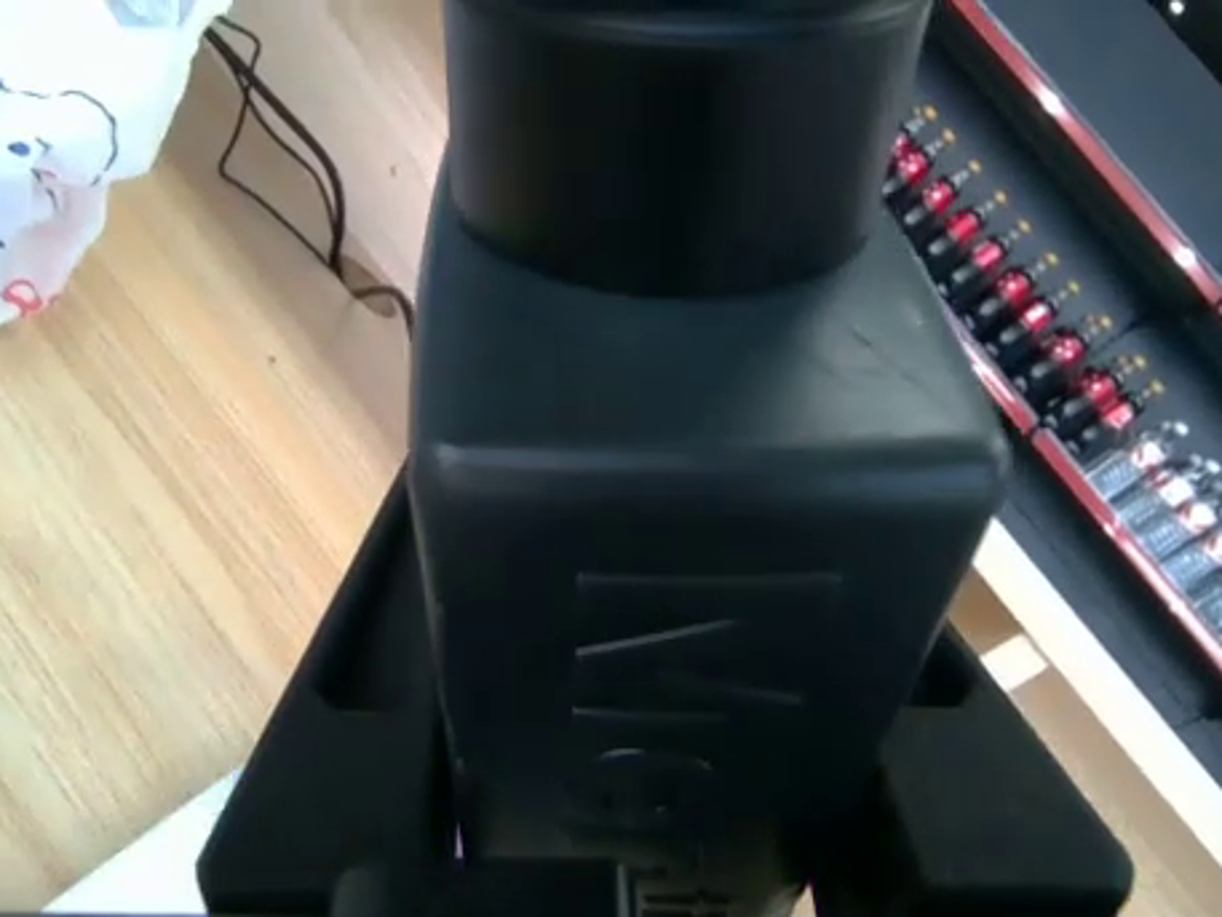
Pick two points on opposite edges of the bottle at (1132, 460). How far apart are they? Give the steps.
Real size ≈ 21.7 cm
Edges: (1093, 488), (1185, 424)
Size in pixels = √((1185 − 1093)² + (488 − 424)²) = 112 px
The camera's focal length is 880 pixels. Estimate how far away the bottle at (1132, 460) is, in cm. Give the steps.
Distance = focal length × real size ÷ size in pixels = 880 × 21.7 ÷ 112 = 170.5 cm
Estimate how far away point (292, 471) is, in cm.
32.0
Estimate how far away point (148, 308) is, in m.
0.315
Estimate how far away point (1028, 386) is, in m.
1.677
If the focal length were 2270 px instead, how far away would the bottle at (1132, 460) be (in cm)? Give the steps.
Distance = focal length × real size ÷ size in pixels = 2270 × 21.7 ÷ 112 = 439.8 cm
